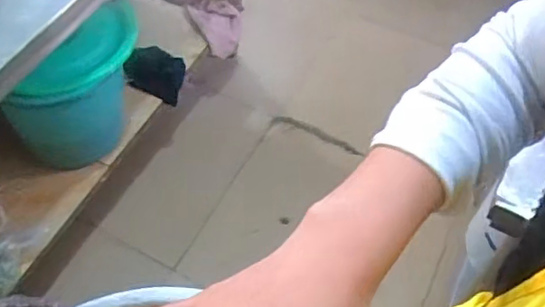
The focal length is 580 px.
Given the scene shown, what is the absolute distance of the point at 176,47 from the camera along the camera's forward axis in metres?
1.649

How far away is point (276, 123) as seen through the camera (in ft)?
6.089

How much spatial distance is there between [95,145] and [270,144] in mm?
569

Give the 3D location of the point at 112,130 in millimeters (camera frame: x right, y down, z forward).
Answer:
(-408, -58, 1446)

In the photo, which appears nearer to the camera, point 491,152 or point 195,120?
point 491,152

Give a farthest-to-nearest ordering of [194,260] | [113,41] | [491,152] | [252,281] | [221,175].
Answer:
[221,175], [194,260], [113,41], [491,152], [252,281]

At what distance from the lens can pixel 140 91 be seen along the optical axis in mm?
1540

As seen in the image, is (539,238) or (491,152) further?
(491,152)

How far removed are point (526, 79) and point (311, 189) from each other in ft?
4.378

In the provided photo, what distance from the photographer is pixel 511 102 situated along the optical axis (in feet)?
1.241

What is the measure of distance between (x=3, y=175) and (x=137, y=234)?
1.227ft

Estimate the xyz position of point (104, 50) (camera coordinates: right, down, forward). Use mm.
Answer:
(-372, -229, 1246)

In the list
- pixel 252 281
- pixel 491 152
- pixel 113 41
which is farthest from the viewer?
pixel 113 41

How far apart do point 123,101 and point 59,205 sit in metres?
0.312

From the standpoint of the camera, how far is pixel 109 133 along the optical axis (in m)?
1.434

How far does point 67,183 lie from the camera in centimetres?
137.3

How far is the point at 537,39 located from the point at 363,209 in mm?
150

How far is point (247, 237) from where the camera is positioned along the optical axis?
5.233 ft

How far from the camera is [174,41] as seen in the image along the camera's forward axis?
1637 millimetres

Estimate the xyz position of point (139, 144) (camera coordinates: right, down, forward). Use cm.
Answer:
(-35.9, -2.6, 154.0)

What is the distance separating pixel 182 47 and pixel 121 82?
25.1cm

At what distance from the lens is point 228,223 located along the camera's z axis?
1603 millimetres

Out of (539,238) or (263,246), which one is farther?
(263,246)
